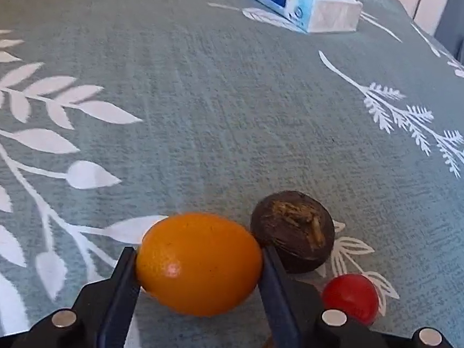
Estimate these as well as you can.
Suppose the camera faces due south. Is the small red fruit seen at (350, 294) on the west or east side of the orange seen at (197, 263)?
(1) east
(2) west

2

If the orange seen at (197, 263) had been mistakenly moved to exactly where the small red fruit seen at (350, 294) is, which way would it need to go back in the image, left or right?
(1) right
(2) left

2

